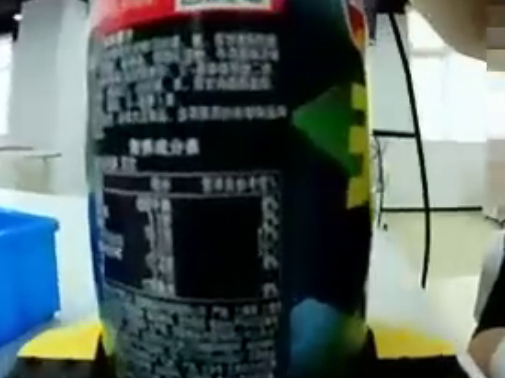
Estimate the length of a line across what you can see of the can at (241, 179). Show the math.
Actual size ≈ 5.3 cm
Endpoints: (93, 184), (370, 175)
Apparent size = √((370 - 93)² + (184 - 175)²) = 277 px
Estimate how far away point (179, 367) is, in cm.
6.2
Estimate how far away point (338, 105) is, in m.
0.068
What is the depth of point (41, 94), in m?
3.994
